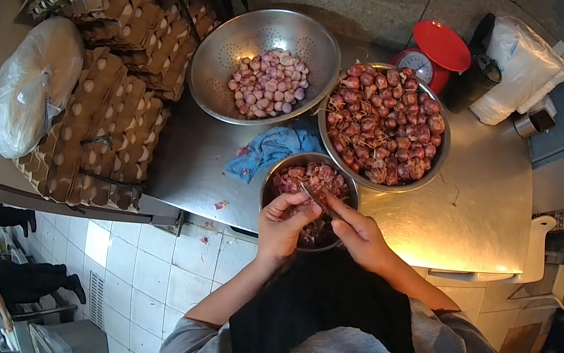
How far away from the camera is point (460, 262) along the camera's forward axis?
0.463 metres

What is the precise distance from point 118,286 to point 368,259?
76.66 inches

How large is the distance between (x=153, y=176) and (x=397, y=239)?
632 millimetres

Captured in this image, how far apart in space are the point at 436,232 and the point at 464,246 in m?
0.106

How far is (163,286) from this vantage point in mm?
1348

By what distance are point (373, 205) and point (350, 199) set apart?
102 mm

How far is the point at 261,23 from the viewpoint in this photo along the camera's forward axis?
0.526 meters

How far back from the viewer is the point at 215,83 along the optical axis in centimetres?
54.7

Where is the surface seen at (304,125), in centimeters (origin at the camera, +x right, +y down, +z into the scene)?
(5.1, -11.6, 54.2)

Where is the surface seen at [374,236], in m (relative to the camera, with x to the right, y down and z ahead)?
(0.124, 0.082, 0.302)

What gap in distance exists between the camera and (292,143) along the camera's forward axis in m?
0.525

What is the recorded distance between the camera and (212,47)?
0.516 meters

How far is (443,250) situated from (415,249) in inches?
3.27

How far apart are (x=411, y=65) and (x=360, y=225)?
18.76 inches

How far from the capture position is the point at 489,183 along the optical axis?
0.484 m

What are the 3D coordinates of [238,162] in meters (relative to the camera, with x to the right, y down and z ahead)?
(-0.099, -0.032, 0.545)

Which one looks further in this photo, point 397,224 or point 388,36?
point 388,36

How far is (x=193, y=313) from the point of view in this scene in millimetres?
319

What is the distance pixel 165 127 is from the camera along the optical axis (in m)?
0.597

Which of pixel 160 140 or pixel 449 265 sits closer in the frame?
pixel 449 265
